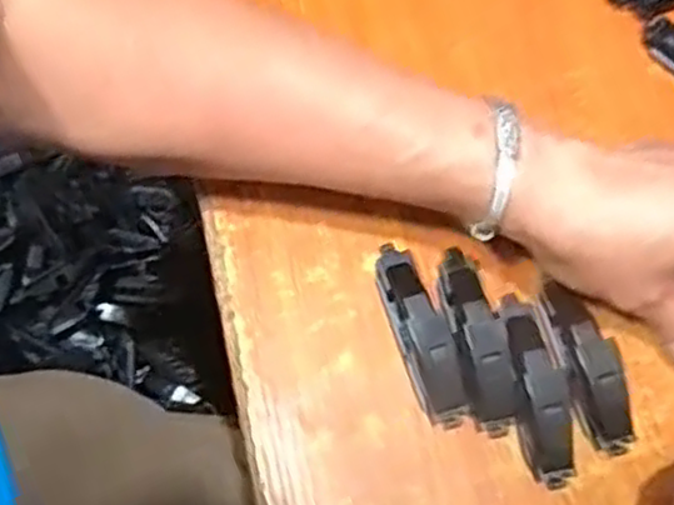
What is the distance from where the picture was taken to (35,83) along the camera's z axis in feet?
0.963

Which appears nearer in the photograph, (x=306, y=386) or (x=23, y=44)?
(x=23, y=44)

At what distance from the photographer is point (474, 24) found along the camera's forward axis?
438mm

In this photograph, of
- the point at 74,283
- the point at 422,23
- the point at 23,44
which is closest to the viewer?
the point at 23,44

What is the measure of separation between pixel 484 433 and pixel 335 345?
74mm

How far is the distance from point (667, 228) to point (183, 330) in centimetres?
49.8

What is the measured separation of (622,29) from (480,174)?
171 millimetres

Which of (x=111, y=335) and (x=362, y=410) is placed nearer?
(x=362, y=410)

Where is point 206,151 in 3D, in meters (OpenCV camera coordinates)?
(-0.049, -0.038, 0.323)

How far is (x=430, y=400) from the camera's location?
1.209 feet

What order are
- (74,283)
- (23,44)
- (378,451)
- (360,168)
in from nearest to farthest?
(23,44) → (360,168) → (378,451) → (74,283)

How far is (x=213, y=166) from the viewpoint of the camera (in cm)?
33.3

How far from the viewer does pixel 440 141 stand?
325 millimetres

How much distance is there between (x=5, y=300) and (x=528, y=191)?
514mm

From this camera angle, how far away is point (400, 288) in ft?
1.241

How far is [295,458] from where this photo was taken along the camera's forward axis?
36.0 centimetres

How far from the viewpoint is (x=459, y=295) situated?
37.7 centimetres

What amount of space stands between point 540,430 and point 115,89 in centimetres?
21.9

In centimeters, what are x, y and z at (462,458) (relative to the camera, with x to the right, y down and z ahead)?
(5.3, 8.8, 36.9)

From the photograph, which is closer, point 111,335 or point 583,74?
point 583,74

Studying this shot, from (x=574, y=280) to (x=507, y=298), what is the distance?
0.149ft

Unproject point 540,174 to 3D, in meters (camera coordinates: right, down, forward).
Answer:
(0.078, -0.030, 0.334)

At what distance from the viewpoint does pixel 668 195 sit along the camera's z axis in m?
0.333
